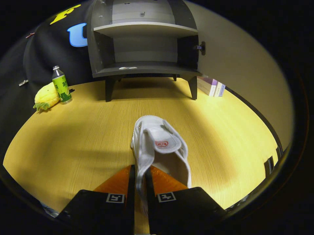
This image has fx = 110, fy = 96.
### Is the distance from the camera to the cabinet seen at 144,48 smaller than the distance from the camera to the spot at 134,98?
no

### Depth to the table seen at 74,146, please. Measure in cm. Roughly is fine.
18

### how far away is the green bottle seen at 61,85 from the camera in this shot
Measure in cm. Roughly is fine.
29

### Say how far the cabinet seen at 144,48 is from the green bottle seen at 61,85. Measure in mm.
455

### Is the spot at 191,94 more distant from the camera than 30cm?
yes

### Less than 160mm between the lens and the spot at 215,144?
no

